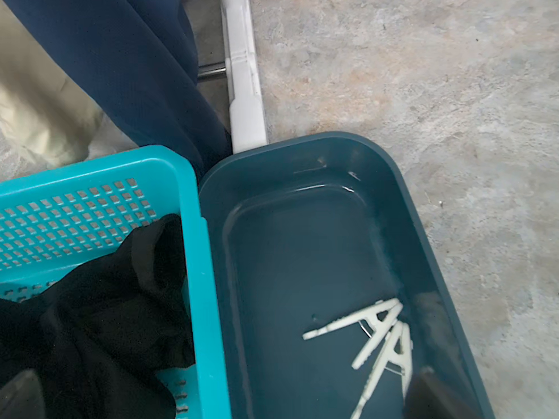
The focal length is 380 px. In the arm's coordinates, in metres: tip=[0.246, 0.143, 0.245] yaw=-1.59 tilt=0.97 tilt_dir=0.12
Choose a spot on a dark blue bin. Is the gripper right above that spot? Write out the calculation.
Dark blue bin: at (318, 237)
Spot straight below the gripper: (292, 396)
Offset right in the image: about 0.030 m
Offset up in the image: about 0.119 m
Image right, in the arm's axes = (cos(yaw), sin(yaw)) = (cos(-1.59), sin(-1.59)) = (-0.019, -1.000)
Image up, in the arm's axes = (-sin(yaw), cos(yaw)) = (1.000, -0.019)
Move = offset right * image right + offset up * image up = 0.030 * (-0.019, -1.000) + 0.119 * (1.000, -0.019) = (0.118, -0.032) m
Goal = tip + move = (0.246, 0.143) + (0.118, -0.032) = (0.364, 0.111) m
Length of the move = sqrt(0.118^2 + (-0.032)^2) = 0.122 m
Lined up (within 0.02 m)? 0.122 >= 0.02, so no
